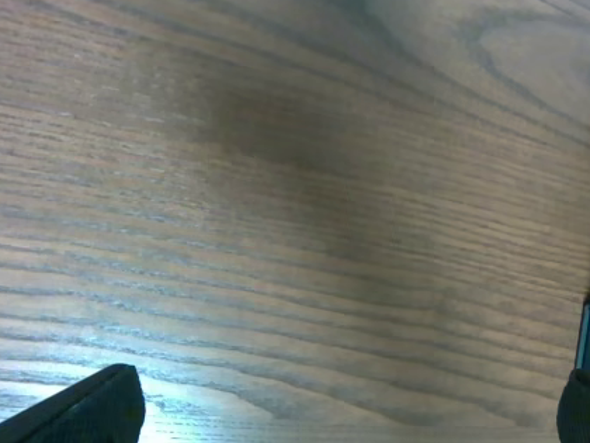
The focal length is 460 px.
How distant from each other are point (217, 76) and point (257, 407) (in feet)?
0.602

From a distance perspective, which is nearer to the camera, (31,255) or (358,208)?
(31,255)

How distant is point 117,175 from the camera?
248mm

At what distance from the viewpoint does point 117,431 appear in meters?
0.090

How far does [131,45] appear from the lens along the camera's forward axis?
0.829 ft

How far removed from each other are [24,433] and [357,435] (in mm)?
229

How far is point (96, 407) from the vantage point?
83 mm

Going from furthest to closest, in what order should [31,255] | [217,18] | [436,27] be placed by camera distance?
[436,27]
[217,18]
[31,255]

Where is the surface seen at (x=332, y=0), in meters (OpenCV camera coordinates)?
(0.023, -0.132, 0.275)

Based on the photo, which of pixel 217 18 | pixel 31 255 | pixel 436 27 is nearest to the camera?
pixel 31 255

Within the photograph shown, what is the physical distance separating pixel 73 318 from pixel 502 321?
0.818ft

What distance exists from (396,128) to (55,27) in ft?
0.625

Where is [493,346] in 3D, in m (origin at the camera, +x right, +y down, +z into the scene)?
(0.129, 0.081, 0.281)

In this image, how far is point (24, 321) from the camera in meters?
0.236

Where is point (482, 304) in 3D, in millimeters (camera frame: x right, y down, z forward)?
(121, 54, 282)

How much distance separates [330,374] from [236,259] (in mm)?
86

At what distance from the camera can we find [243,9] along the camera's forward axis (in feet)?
0.868

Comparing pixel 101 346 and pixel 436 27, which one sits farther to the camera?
pixel 436 27

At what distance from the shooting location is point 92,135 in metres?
0.247

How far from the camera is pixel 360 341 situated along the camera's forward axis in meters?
0.266

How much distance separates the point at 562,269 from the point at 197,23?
0.914 ft

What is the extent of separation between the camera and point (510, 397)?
0.282m
